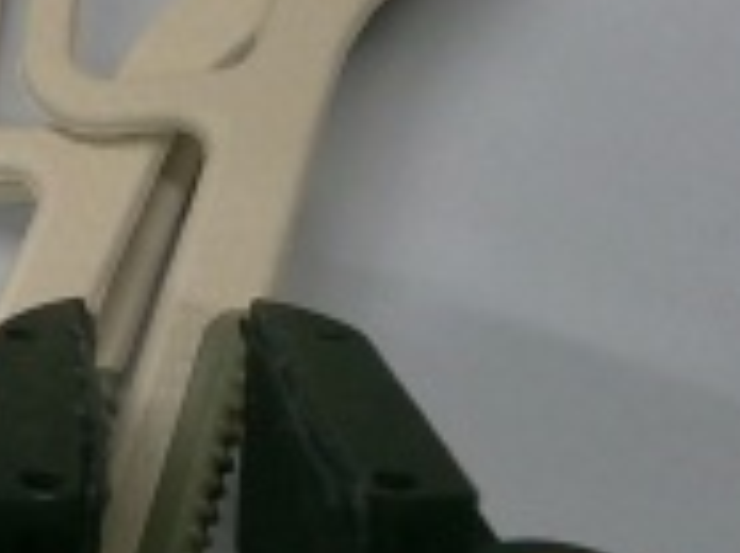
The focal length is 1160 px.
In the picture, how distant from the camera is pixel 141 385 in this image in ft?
0.317

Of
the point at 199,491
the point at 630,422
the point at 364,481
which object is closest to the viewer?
the point at 364,481

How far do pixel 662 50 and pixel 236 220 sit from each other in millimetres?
61

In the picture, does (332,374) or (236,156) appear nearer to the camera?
(332,374)

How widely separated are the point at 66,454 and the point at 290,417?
16 millimetres

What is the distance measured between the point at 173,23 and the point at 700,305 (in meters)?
0.060

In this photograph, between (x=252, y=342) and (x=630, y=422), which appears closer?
(x=252, y=342)

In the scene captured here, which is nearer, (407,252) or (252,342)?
(252,342)

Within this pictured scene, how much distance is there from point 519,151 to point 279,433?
0.206ft

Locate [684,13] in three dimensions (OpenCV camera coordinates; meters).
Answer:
(0.034, -0.029, 0.143)

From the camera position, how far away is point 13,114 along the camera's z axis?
0.134 meters

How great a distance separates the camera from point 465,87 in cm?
14.0

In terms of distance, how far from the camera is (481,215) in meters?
0.133

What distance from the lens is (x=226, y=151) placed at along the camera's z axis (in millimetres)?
107

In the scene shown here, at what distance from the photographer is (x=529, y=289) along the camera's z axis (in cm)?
12.9

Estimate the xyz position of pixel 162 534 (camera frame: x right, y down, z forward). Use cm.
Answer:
(-1.6, 2.1, 9.1)

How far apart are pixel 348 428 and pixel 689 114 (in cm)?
7.4

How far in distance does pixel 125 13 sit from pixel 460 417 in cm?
6.4

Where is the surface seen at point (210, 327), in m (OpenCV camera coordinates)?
(-0.014, 0.004, 0.099)

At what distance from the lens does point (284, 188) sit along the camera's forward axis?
10.6 centimetres

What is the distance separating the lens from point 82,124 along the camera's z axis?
0.365 ft

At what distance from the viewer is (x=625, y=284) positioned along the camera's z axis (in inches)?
5.05

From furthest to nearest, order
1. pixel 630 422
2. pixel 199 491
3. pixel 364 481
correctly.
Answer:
pixel 630 422
pixel 199 491
pixel 364 481
